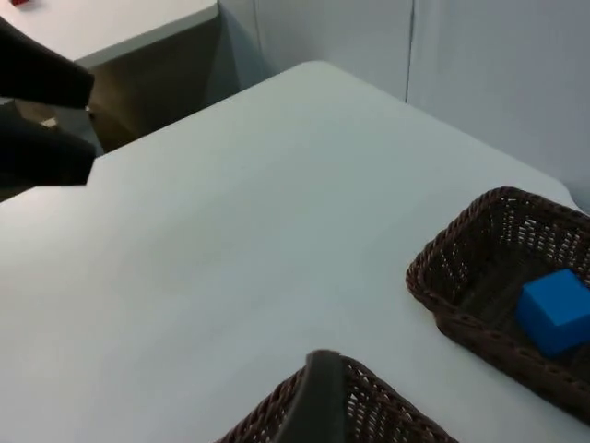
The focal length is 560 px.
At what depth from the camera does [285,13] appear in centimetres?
100.9

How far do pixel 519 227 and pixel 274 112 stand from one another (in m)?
0.431

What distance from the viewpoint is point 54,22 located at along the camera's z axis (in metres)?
1.178

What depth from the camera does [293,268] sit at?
65.0 centimetres

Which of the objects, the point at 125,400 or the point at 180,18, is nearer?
the point at 125,400

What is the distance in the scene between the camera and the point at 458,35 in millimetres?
731

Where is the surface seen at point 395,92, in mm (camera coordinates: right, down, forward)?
(159, -226, 883)

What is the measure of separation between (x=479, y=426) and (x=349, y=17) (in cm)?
63.7

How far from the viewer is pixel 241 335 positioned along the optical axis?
58.8 centimetres

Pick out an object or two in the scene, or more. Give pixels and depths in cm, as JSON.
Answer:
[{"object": "blue cube", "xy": [555, 311], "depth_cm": 49.6}]

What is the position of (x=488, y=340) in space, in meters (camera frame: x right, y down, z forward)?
(0.165, 0.088, 0.481)

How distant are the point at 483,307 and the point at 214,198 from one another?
36.8cm

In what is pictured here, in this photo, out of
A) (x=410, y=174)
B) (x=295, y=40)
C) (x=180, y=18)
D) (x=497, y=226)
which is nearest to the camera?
(x=497, y=226)

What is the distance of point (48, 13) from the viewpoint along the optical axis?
47.84 inches

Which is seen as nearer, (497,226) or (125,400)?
(125,400)

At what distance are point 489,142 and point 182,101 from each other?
95.2 cm

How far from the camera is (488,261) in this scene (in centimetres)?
61.3

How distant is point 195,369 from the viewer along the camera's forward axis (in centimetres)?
56.4
